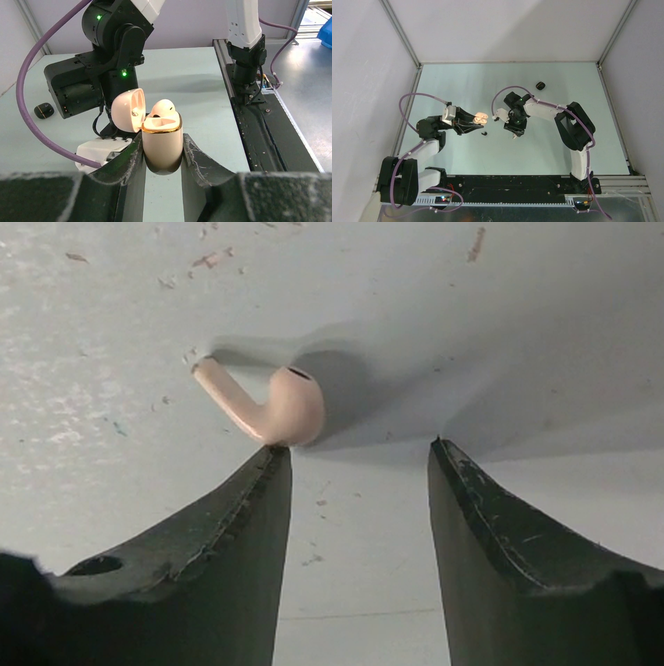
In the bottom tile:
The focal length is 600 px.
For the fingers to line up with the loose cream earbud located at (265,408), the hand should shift 23mm to the left.
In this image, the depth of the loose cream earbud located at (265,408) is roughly 145mm.
